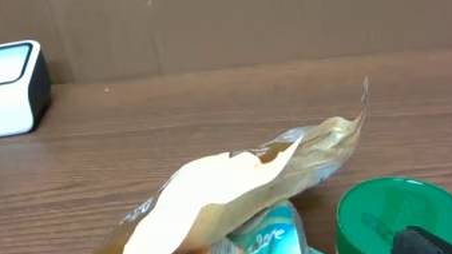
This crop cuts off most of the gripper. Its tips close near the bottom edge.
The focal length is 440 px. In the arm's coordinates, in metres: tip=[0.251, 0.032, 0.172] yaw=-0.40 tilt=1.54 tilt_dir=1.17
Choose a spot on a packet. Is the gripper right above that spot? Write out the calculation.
Packet: pixel (230, 183)
Going straight down, the gripper lands: below the picture
Offset right in the picture ~ 0.010 m
Offset up in the picture ~ 0.099 m
Picture right, in the arm's axes = (cos(yaw), sin(yaw)) = (cos(-0.40), sin(-0.40)) = (0.921, -0.389)
Picture up, in the arm's axes = (-sin(yaw), cos(yaw)) = (0.389, 0.921)
Move = offset right * picture right + offset up * picture up = 0.010 * (0.921, -0.389) + 0.099 * (0.389, 0.921) = (0.048, 0.087) m
Goal = tip + move = (0.251, 0.032) + (0.048, 0.087) = (0.299, 0.119) m
Length of the move = sqrt(0.048**2 + 0.087**2) = 0.099 m
Lined up (within 0.02 m)? 0.099 >= 0.02, so no
